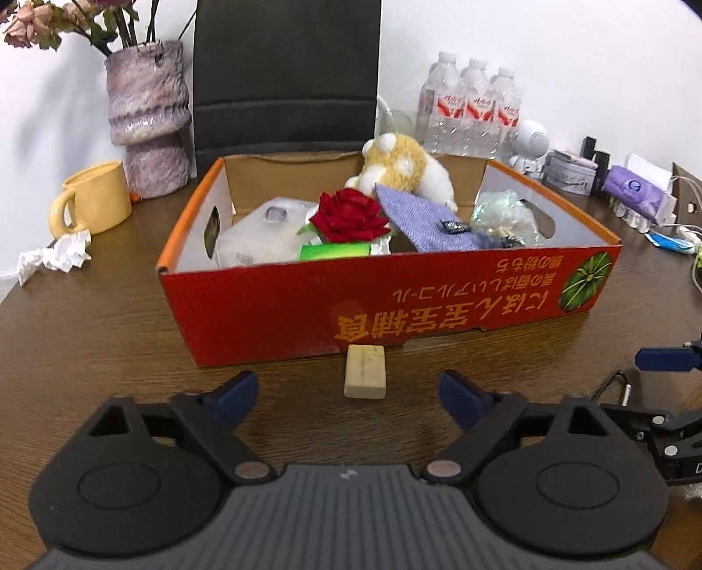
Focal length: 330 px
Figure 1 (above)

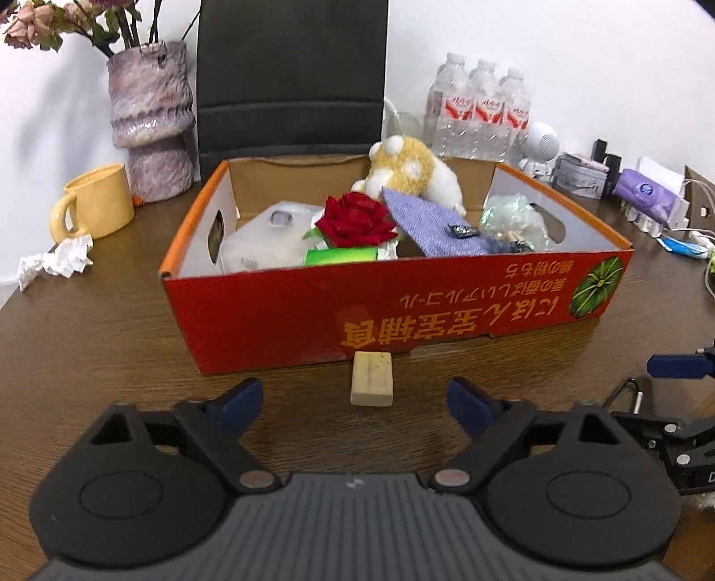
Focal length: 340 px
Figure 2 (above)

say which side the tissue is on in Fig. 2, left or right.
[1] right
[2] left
2
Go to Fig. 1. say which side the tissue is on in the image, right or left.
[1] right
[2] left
2
